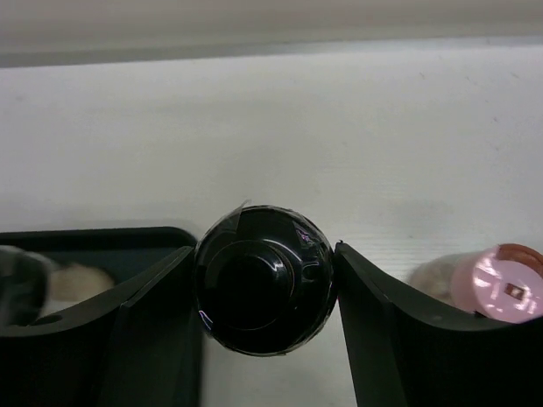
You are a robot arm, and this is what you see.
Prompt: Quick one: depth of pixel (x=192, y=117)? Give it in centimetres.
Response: 37.3

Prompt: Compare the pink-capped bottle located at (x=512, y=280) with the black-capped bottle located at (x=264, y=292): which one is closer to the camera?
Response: black-capped bottle

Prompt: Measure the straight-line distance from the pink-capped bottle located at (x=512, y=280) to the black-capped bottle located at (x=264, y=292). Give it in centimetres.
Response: 14.8

